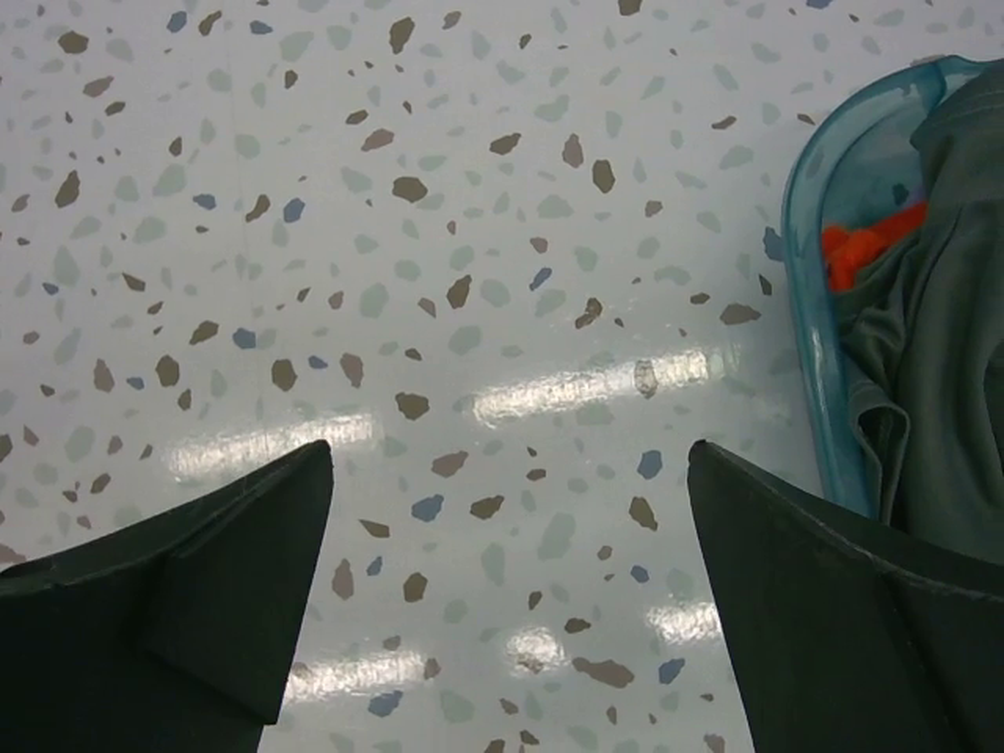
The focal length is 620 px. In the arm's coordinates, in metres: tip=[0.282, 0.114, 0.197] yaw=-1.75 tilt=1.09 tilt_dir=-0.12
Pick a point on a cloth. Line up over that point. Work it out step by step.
Cloth: at (921, 314)
Going straight down, the gripper lands at: (553, 492)
Error right in the picture: about 0.146 m
Error up in the picture: about 0.060 m
Picture right, in the arm's axes = (cos(yaw), sin(yaw)) = (cos(-1.75), sin(-1.75)) = (-0.178, -0.984)
Picture up, in the arm's axes = (-sin(yaw), cos(yaw)) = (0.984, -0.178)
Move = error right * picture right + error up * picture up = 0.146 * (-0.178, -0.984) + 0.060 * (0.984, -0.178) = (0.033, -0.154) m
New position = tip + move = (0.282, 0.114) + (0.033, -0.154) = (0.315, -0.040) m
Length of the move = sqrt(0.033^2 + (-0.154)^2) = 0.157 m
Lined up before moving (within 0.02 m)? 0.157 >= 0.02, so no
